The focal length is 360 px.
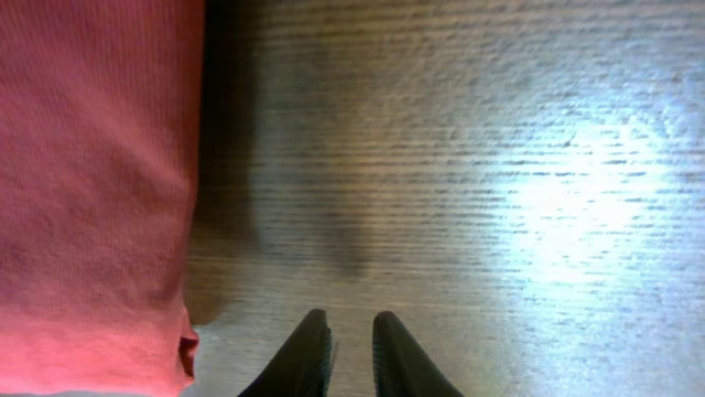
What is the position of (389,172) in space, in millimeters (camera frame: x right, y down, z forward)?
(9, -6, 84)

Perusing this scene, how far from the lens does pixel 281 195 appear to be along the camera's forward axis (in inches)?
3.59

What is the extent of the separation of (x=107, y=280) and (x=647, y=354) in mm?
155

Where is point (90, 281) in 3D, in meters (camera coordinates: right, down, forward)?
(-0.056, 0.018, 0.076)

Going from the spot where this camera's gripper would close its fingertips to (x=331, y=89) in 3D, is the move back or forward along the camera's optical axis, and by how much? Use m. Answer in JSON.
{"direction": "back", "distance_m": 0.021}

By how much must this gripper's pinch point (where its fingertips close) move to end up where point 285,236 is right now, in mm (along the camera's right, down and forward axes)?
(-17, -24, 5)

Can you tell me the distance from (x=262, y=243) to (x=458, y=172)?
0.186ft

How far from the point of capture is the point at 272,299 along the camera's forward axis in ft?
0.383

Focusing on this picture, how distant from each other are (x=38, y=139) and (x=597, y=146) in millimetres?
107

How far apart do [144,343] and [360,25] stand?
0.088 m

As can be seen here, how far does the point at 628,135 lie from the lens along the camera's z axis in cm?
7.2

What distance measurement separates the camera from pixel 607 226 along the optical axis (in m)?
0.086

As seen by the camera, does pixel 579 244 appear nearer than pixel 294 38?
No

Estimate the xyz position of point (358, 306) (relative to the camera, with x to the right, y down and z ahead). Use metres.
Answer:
(0.003, 0.035, 0.114)

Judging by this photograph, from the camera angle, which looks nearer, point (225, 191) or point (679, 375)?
point (225, 191)

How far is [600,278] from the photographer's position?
96 millimetres

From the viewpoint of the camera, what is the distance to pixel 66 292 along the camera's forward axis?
0.252ft

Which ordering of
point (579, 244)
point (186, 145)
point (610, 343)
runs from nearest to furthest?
point (186, 145) → point (579, 244) → point (610, 343)

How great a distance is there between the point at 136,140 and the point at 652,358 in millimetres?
158

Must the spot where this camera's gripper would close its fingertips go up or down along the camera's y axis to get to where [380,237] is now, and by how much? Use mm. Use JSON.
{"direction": "up", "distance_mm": 24}

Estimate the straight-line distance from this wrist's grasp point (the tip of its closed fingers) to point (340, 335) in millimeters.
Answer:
33

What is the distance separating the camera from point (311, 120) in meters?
0.078

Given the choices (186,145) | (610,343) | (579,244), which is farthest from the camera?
(610,343)

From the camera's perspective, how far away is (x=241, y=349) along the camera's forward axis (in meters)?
0.138

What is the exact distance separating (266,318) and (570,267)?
95mm

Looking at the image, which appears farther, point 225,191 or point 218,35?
point 225,191

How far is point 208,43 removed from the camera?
0.232 feet
